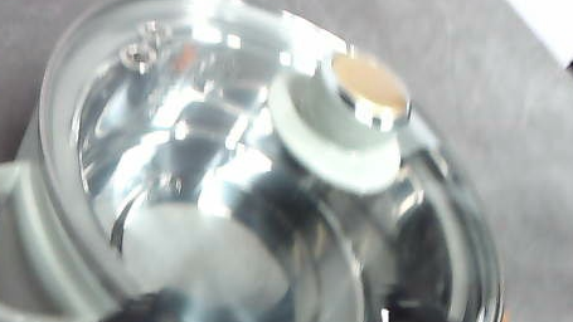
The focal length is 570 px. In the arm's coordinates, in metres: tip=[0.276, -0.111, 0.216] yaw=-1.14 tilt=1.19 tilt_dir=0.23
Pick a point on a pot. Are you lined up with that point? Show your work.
Pot: pixel (1, 267)
Going straight down, the gripper lands: below the image
Gap right in the image ≈ -0.068 m
Gap up in the image ≈ 0.080 m
Image right, in the arm's axes = (cos(yaw), sin(yaw)) = (cos(-1.14), sin(-1.14)) = (0.418, -0.909)
Image up, in the arm's axes = (-sin(yaw), cos(yaw)) = (0.909, 0.418)
Move = gap right × image right + gap up × image up = -0.068 × (0.418, -0.909) + 0.080 × (0.909, 0.418) = (0.044, 0.095) m
Goal = tip + move = (0.276, -0.111) + (0.044, 0.095) = (0.320, -0.016) m
Length of the move = √(0.044² + 0.095²) = 0.105 m
Lined up (within 0.02 m)? 0.105 ≥ 0.02, so no
